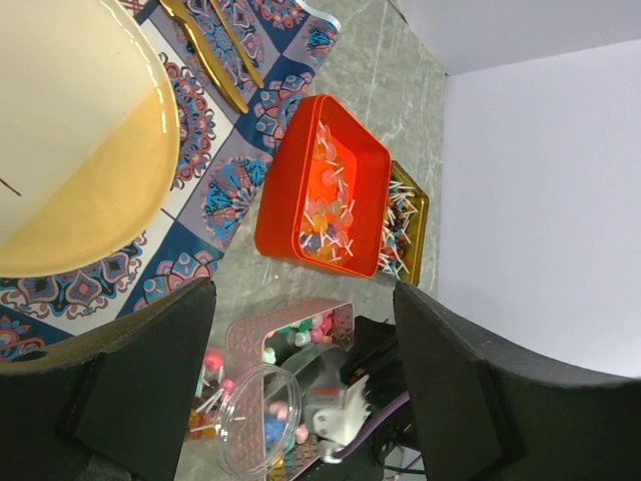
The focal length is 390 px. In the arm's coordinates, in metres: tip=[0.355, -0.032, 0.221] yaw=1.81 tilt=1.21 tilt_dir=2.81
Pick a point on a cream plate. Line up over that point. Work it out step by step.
Cream plate: at (90, 134)
Where the gripper would land: (74, 271)
Gap right in the picture ≈ 0.008 m
Gap up in the picture ≈ 0.095 m
Picture right, in the arm's axes = (cos(yaw), sin(yaw)) = (cos(1.81), sin(1.81)) = (-0.237, 0.972)
Picture up, in the arm's axes = (-sin(yaw), cos(yaw)) = (-0.972, -0.237)
Move = gap right × picture right + gap up × picture up = 0.008 × (-0.237, 0.972) + 0.095 × (-0.972, -0.237) = (-0.094, -0.015) m
New position = tip + move = (0.355, -0.032) + (-0.094, -0.015) = (0.261, -0.047) m
Distance to move = √((-0.094)² + (-0.015)²) = 0.095 m
Lined up before the move (within 0.02 m)? 0.095 ≥ 0.02, so no
